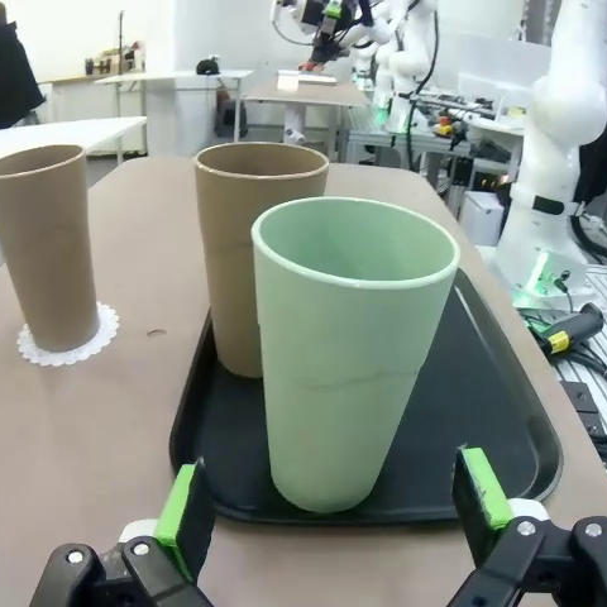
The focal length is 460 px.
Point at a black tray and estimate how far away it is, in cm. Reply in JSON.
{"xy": [474, 398], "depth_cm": 33.6}
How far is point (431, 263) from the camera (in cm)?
20.3
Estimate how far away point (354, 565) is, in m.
0.220
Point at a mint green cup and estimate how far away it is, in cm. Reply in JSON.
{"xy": [331, 258], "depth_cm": 23.0}
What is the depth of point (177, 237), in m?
0.537
